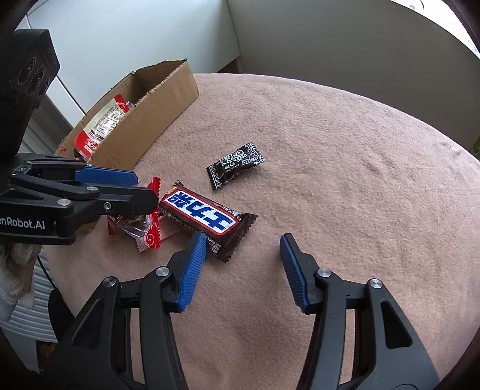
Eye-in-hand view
Prompt: Direction check: does moving the small black wrapped candy to the box at column 156, row 120 mean going left or right in the image?
Response: left

Prompt: Camera-relative depth: does the box at column 156, row 120 move closer or farther to get to the packet?
Response: closer

Prompt: As the image shows it, is the small black wrapped candy left or right of the packet?
Response: right

Prompt: Ignoring horizontal offset, is the packet down or up from the box at column 156, row 120 in the frame?
Response: down

